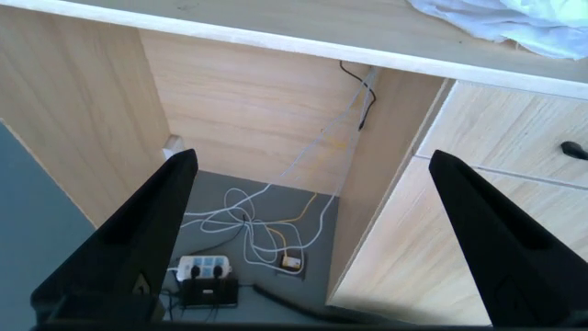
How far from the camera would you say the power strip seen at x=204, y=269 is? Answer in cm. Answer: 111.1cm
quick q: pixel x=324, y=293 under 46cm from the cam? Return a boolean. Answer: false
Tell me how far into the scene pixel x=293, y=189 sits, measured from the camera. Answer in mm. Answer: 1351mm
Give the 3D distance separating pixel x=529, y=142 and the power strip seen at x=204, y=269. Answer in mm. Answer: 1033mm
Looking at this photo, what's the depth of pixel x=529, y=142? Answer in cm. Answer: 38.7cm
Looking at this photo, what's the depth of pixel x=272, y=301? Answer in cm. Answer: 108.7cm
